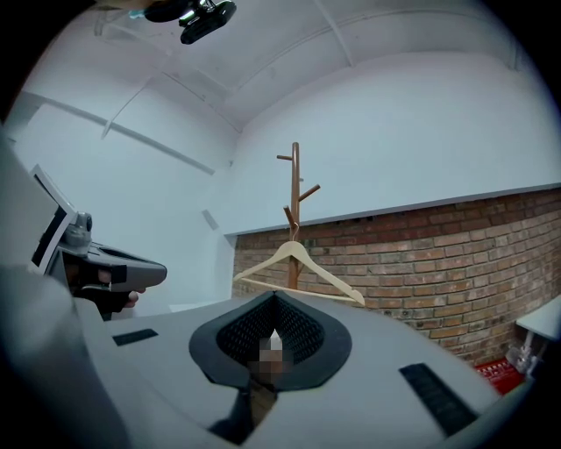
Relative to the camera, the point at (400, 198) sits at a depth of 479 mm.
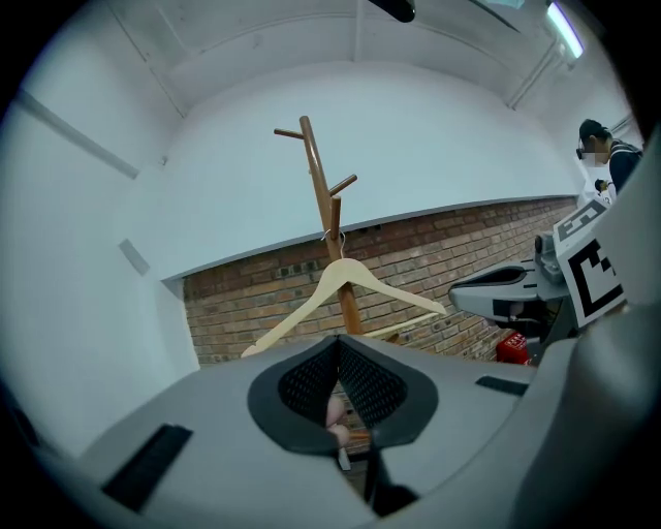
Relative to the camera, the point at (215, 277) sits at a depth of 735 mm.
